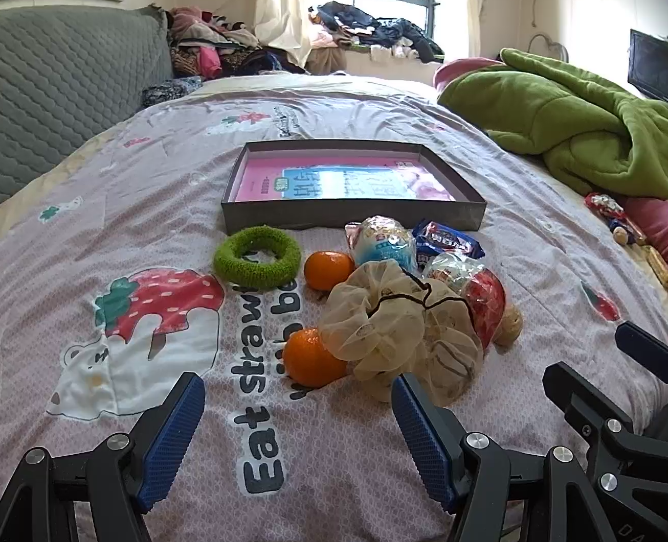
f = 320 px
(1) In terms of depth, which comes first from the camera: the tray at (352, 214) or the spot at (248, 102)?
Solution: tray at (352, 214)
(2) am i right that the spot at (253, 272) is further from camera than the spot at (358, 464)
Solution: Yes
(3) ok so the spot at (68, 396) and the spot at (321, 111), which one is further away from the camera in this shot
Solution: spot at (321, 111)
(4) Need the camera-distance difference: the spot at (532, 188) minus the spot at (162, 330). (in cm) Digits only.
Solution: 27.8
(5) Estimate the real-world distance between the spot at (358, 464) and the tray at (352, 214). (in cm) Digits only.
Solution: 23.9
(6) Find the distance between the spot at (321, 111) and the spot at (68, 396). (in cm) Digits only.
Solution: 78.5
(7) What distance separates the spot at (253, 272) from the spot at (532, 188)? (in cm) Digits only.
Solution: 51.9
